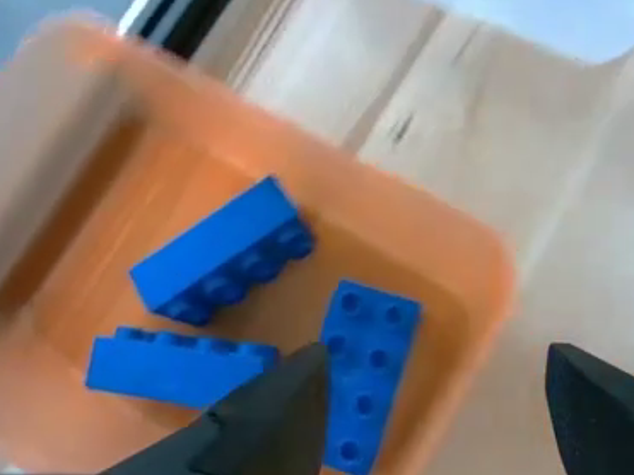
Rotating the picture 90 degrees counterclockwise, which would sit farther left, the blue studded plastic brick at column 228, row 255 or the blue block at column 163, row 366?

The blue studded plastic brick

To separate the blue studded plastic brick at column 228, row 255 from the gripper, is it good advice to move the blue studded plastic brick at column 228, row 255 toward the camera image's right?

No

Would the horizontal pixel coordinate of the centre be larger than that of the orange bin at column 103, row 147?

Yes

